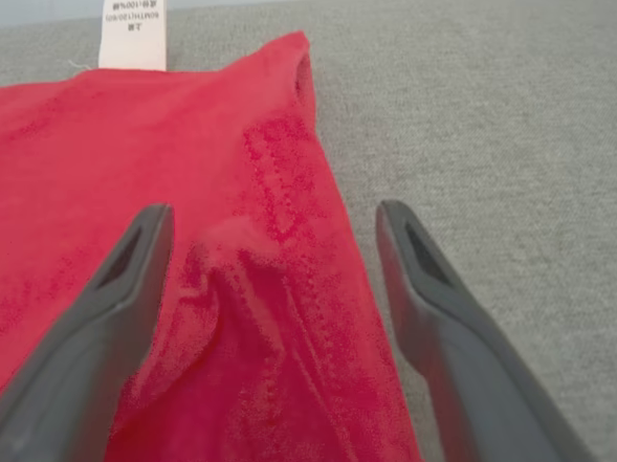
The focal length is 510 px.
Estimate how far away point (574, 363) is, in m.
0.112
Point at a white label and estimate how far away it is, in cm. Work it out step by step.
Position in the image: (135, 6)
Endpoints: (102, 28), (166, 28)
Apparent size = 166 - 102 = 64 px
Real size ≈ 2.4 cm
Distance from the camera = focal length · real size / apparent size = 510 · 2.4 / 64 = 19.1 cm
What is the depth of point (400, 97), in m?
0.185
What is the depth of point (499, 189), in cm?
15.1
